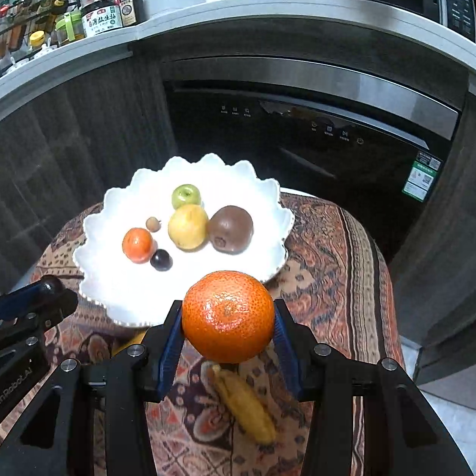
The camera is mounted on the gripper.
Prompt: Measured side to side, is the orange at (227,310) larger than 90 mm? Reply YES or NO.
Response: NO

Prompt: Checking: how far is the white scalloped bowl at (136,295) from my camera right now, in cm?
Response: around 28.2 cm

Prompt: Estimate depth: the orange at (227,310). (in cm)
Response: around 9.6 cm

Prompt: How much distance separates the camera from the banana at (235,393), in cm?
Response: around 19.0 cm

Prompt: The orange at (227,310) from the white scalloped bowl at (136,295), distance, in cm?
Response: around 22.2 cm

